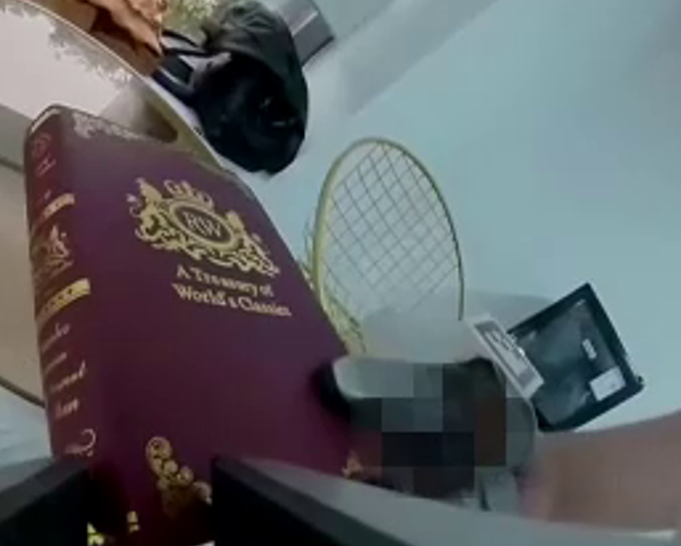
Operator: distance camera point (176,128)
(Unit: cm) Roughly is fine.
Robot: Its depth is about 62 centimetres.
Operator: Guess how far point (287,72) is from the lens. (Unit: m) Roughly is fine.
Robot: Close to 0.80 metres.
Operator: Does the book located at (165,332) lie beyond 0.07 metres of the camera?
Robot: Yes
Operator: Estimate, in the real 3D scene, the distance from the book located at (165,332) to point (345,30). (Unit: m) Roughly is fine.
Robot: The distance is about 1.19 metres.
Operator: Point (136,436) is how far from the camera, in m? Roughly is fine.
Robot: I'd estimate 0.10 metres.
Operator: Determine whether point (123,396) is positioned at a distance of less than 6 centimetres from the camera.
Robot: No
